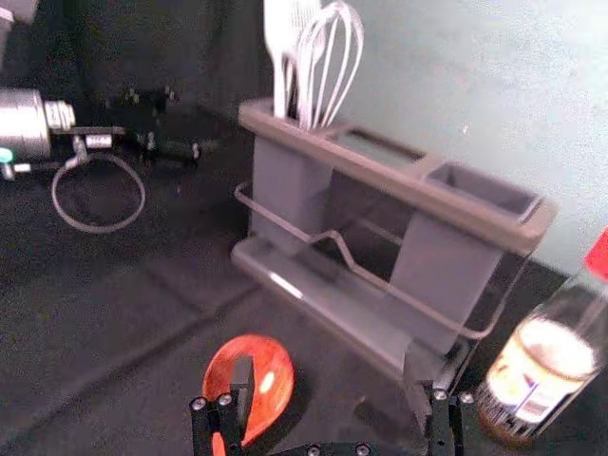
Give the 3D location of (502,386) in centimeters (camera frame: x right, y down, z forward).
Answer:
(13.6, 10.8, 25.3)

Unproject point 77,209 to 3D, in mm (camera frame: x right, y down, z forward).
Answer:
(-261, -23, 429)

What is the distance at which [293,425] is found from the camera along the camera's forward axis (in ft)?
0.861

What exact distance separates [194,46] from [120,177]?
1.520 feet

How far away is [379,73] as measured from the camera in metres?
0.812

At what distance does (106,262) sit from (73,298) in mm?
49

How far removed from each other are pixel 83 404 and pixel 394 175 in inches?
10.39

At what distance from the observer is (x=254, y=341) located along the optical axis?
0.278 m

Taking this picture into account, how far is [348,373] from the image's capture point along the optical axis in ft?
0.989

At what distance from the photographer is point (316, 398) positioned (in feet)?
0.924

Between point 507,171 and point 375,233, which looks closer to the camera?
point 375,233

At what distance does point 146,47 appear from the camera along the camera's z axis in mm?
766

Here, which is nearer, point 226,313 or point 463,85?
point 226,313

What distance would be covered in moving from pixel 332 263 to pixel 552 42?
0.551 m

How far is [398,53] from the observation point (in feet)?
2.526

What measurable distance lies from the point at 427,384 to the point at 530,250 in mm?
108

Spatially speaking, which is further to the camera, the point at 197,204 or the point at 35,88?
the point at 35,88

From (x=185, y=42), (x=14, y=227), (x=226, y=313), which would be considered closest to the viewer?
(x=226, y=313)

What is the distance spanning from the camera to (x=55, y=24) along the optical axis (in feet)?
2.087

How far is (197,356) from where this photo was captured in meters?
0.300

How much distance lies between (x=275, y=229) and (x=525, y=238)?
206 millimetres

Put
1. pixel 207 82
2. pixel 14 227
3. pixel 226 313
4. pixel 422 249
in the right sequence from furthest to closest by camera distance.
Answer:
pixel 207 82, pixel 14 227, pixel 226 313, pixel 422 249

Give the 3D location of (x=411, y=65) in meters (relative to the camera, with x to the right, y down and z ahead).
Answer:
(0.222, -0.336, 0.762)
